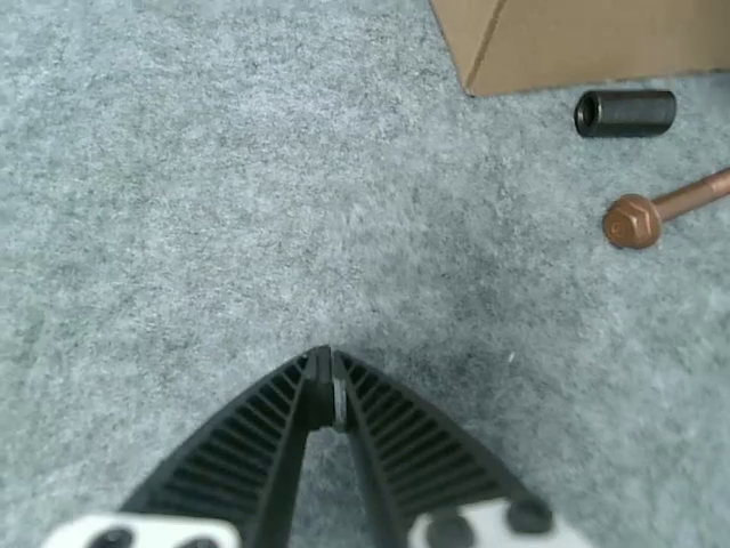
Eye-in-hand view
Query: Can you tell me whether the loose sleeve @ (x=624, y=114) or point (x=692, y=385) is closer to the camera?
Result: Point (x=692, y=385).
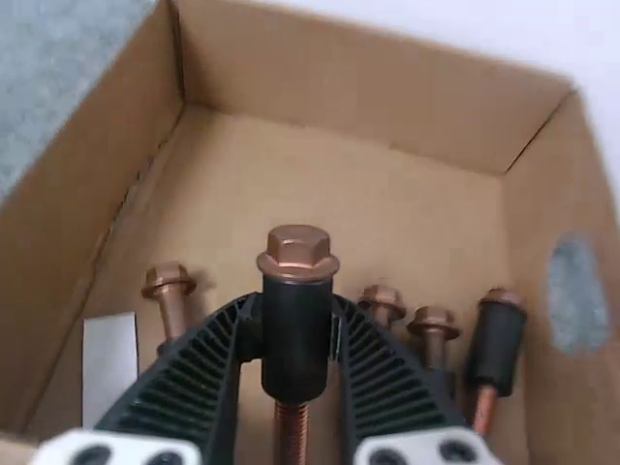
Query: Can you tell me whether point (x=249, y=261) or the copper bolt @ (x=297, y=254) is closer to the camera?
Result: The copper bolt @ (x=297, y=254).
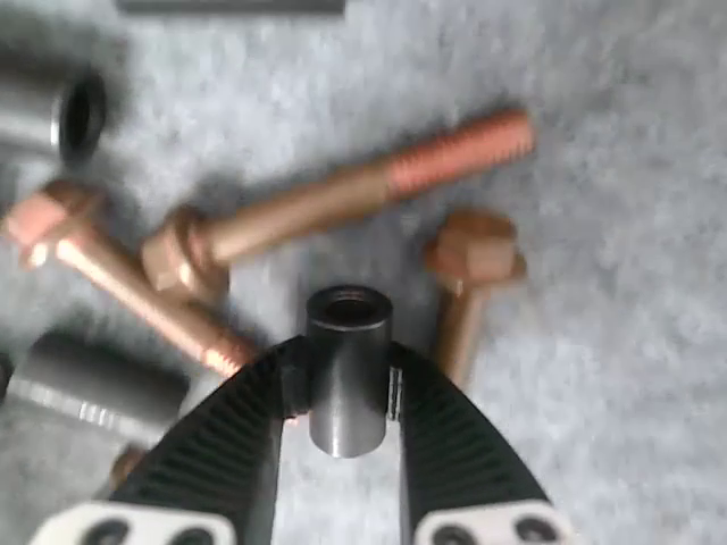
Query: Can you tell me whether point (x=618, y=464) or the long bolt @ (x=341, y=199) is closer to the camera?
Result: The long bolt @ (x=341, y=199).
